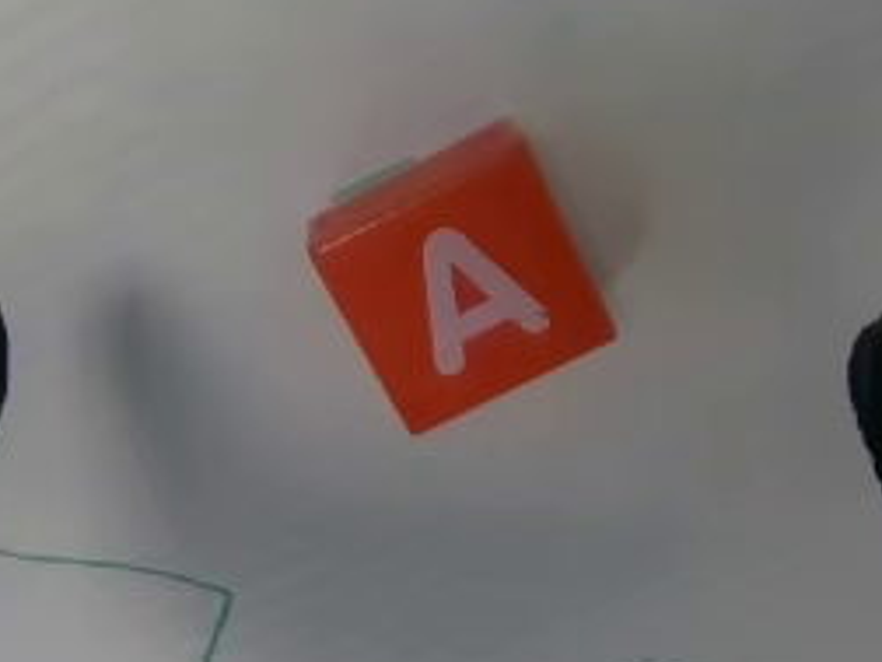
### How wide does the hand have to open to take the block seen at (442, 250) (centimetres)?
2.9 cm

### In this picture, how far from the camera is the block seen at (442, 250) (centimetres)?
13.9 cm

